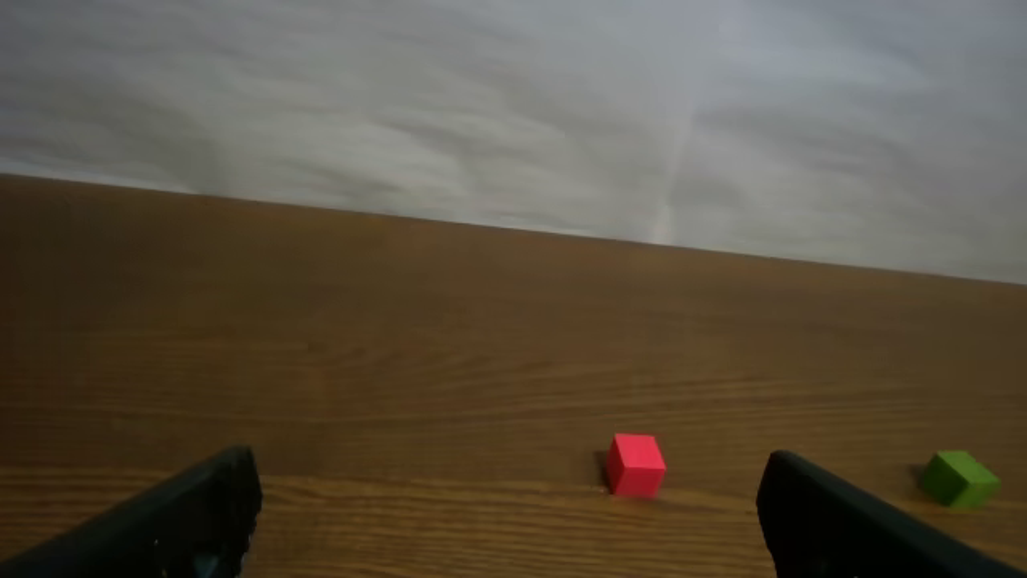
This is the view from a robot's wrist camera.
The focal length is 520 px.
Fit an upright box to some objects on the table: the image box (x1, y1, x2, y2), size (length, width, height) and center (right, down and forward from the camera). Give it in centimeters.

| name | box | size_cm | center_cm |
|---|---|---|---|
| red cube | [607, 434, 666, 498] | [2.7, 2.5, 2.6] | [7.2, 11.0, 31.9] |

